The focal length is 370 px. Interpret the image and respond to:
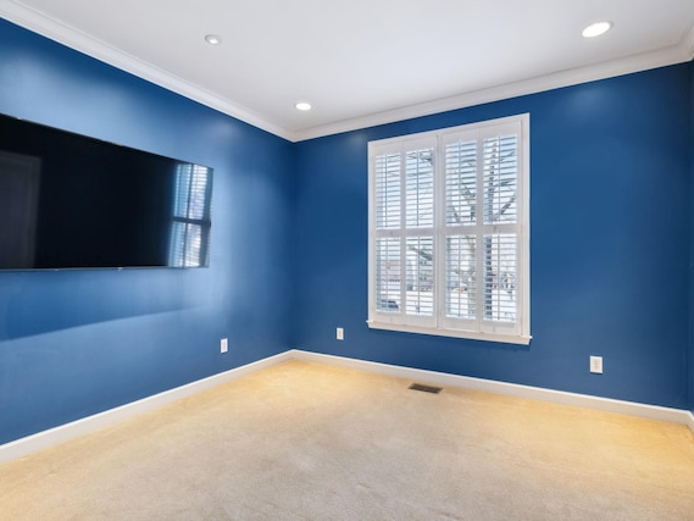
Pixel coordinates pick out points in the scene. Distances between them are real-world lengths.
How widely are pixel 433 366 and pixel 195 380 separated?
7.20 ft

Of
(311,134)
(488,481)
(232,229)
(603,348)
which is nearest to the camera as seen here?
(488,481)

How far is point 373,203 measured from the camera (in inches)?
153

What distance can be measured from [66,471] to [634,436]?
3.48 m

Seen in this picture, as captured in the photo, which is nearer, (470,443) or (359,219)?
(470,443)

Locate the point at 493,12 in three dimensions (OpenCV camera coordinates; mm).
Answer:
(881, -1494, 2249)

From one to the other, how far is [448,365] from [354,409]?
3.57 feet

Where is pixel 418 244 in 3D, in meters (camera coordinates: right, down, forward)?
(0.70, -0.16, 3.62)

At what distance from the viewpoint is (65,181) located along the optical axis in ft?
7.22

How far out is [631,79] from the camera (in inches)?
110

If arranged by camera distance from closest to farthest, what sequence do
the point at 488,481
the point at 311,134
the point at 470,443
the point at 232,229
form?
1. the point at 488,481
2. the point at 470,443
3. the point at 232,229
4. the point at 311,134

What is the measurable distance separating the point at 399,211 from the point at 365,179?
537mm

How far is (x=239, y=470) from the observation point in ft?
6.70

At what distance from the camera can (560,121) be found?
304cm

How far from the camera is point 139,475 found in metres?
1.97

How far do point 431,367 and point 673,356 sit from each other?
179 cm

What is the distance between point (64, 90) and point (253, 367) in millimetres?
2792

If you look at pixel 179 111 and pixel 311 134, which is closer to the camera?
pixel 179 111

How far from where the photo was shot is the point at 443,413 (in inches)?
112

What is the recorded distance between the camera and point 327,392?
3.27 m

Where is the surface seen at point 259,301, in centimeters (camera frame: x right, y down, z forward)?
(-94, 44, 391)

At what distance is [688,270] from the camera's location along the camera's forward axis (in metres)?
2.64

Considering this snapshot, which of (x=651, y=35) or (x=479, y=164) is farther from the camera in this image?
(x=479, y=164)
